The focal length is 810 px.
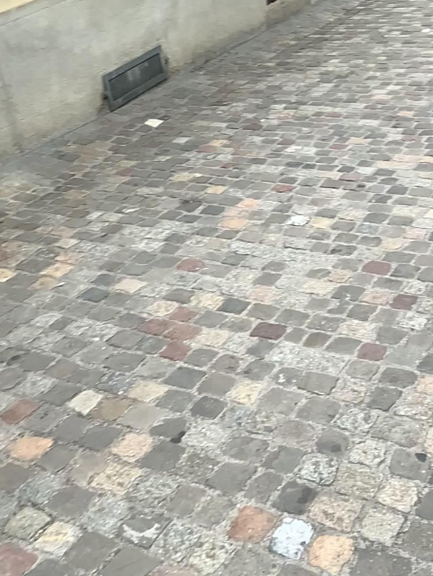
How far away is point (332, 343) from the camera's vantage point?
2441 mm

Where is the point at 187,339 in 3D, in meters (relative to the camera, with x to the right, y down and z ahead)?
(-0.09, 0.16, 2.56)

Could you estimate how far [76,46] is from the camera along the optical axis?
4551 millimetres

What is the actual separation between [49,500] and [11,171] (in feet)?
7.75

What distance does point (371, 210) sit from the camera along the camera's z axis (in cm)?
325

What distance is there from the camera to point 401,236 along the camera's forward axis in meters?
3.00

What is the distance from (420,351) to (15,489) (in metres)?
1.15

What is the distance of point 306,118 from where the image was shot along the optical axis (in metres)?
4.42

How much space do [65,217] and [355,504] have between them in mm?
2042

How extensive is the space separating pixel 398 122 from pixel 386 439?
2565mm

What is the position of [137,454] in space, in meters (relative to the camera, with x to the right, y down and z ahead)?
(-0.20, 0.42, 2.12)

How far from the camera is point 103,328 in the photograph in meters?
2.67

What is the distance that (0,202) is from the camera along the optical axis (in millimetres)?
3704

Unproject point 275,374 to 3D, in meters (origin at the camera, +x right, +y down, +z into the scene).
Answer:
(0.17, 0.25, 2.35)

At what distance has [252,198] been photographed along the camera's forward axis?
348 cm

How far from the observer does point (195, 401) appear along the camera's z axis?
2286 mm

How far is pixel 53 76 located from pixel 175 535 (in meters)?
3.21
